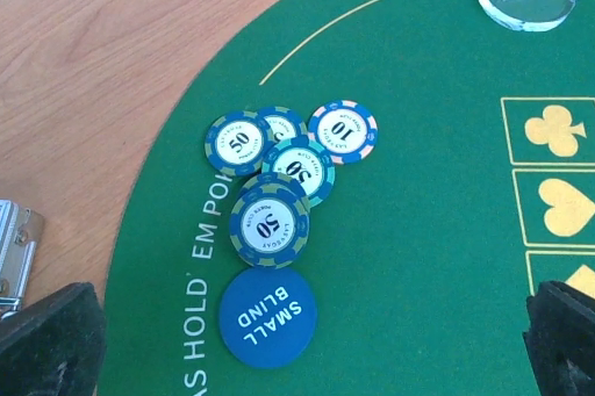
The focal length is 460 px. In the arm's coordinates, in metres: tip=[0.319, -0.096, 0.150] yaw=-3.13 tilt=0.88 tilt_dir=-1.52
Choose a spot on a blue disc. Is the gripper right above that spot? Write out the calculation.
Blue disc: at (267, 307)
Spot straight below the gripper: (324, 339)
Error right in the picture ~ -0.028 m
Error up in the picture ~ 0.014 m
Picture right, in the arm's axes = (cos(yaw), sin(yaw)) = (cos(-3.13), sin(-3.13)) = (-1.000, -0.012)
Picture up, in the arm's axes = (-sin(yaw), cos(yaw)) = (0.012, -1.000)
Move = error right * picture right + error up * picture up = -0.028 * (-1.000, -0.012) + 0.014 * (0.012, -1.000) = (0.028, -0.014) m
New position = tip + move = (0.319, -0.096) + (0.028, -0.014) = (0.347, -0.110) m
Distance to move = sqrt(0.028**2 + (-0.014)**2) = 0.031 m
Lined up (within 0.02 m)? 0.031 >= 0.02, so no
